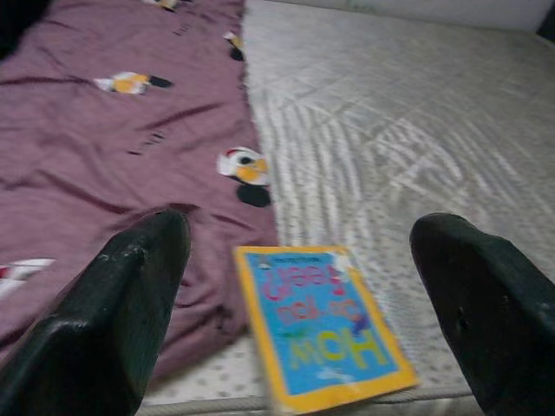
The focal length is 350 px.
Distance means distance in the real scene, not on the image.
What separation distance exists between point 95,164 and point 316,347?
380 mm

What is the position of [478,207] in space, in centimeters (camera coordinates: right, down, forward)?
(33.1, -0.1, 58.4)

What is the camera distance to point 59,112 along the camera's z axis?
57.6cm

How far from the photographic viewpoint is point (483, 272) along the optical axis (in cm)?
6.9

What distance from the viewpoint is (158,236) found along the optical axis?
79 mm

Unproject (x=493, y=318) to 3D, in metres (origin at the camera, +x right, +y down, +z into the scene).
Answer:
(0.040, 0.021, 0.066)

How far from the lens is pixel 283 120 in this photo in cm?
69.5

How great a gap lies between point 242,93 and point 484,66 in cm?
83.9

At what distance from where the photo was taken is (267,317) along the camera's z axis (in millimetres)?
357

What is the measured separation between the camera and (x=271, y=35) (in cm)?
101.0

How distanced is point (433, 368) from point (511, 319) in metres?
0.376

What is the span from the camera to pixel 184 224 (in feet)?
0.332

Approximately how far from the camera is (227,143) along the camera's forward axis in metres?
0.578

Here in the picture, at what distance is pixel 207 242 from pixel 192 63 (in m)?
0.541

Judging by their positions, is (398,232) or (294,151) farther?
(294,151)

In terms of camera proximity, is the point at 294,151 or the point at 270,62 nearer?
the point at 294,151

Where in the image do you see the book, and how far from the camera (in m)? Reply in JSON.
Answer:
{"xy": [321, 324], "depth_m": 0.375}

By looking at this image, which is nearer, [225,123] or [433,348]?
[433,348]
